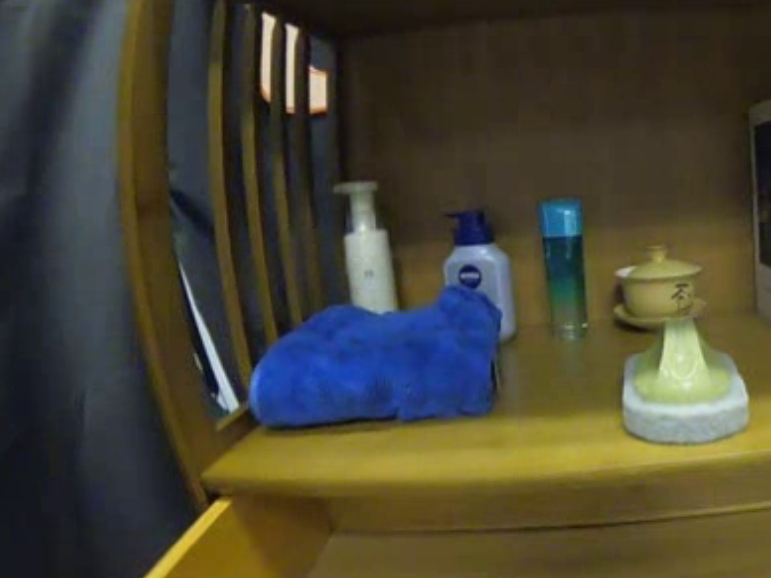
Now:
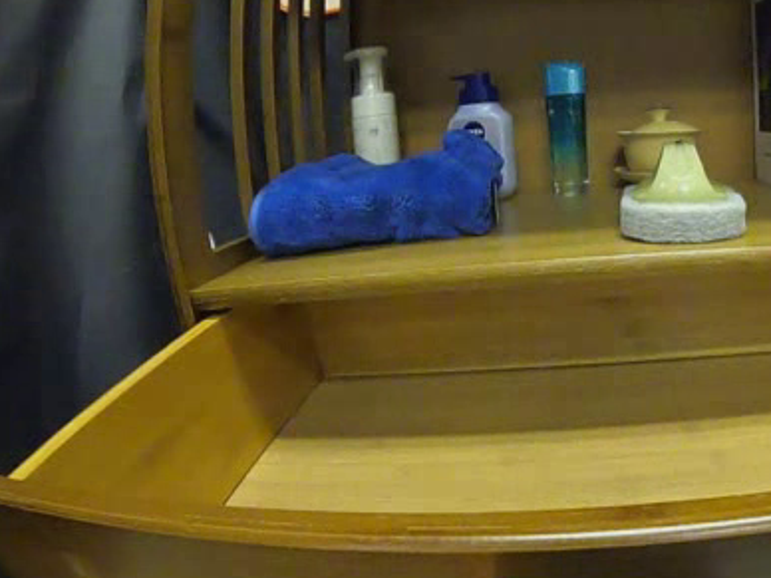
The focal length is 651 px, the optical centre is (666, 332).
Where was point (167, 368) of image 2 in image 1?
[187, 562]
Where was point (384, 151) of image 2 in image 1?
[381, 296]
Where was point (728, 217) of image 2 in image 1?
[730, 416]
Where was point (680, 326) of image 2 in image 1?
[684, 488]
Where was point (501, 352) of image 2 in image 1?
[508, 513]
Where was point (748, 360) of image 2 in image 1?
[751, 518]
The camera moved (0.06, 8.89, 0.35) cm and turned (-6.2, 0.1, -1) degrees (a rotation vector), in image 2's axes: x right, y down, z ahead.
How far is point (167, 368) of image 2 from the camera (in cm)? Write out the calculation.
In image 1: (187, 562)
Lens distortion: too large to triangulate
Depth by eye ≈ 27.6 cm
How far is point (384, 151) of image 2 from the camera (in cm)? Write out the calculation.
In image 1: (381, 296)
Lens distortion: too large to triangulate
Depth by eye ≈ 57.3 cm
